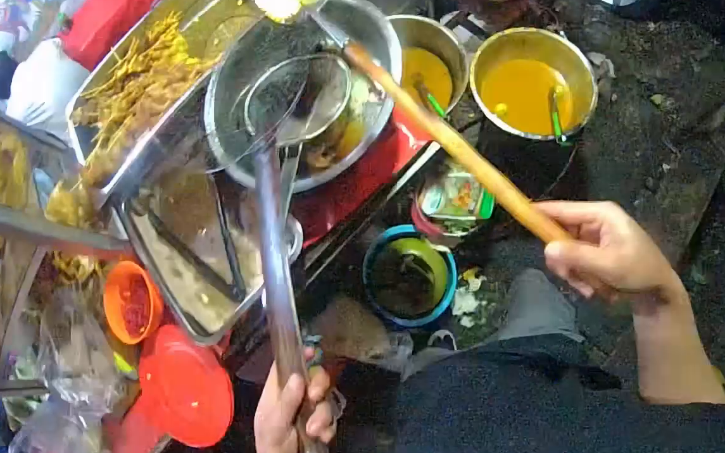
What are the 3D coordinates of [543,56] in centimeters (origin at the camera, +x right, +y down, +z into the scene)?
(49.8, -48.0, 93.4)

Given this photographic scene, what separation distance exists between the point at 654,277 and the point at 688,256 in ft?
4.636

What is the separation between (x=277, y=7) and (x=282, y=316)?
1.372 ft

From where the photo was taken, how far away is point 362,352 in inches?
40.08

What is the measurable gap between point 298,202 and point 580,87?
0.828 metres

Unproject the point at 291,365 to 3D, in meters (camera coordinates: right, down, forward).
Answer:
(-0.071, 0.132, 0.350)

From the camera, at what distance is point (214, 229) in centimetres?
65.5

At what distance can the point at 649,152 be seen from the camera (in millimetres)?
1384

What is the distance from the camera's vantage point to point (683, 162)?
4.186 ft

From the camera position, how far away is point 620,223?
0.278 meters

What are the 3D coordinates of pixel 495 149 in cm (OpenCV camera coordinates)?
(46.9, -27.3, 131.0)

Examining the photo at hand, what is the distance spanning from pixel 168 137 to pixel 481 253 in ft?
3.859

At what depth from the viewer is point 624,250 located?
0.266 meters

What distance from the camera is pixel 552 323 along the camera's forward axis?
23.56 inches

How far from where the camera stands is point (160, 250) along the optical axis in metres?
0.639

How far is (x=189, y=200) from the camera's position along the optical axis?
67.9 cm
